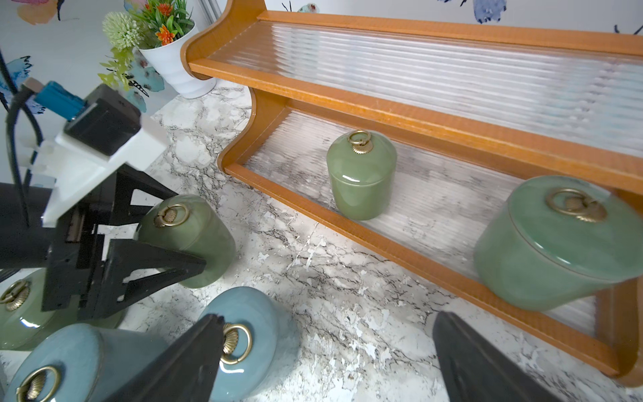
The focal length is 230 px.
Find how much deeper the held canister at (188, 240) is than the surface at (143, 375) in this image. Round it.
15 cm

Find how much deeper the surface at (363, 211) is than the surface at (133, 130) in this image. Round it.
11 cm

Find how much deeper the surface at (193, 85) is than the surface at (540, 155) in this image. Round it.
38 cm

The surface at (178, 189): less than 30 cm from camera?
no

Distance of the surface at (278, 372) from the lens? Round it.
21 cm

What's the length of the vector from the surface at (133, 130) to the held canister at (188, 240)? Round it.
10 cm

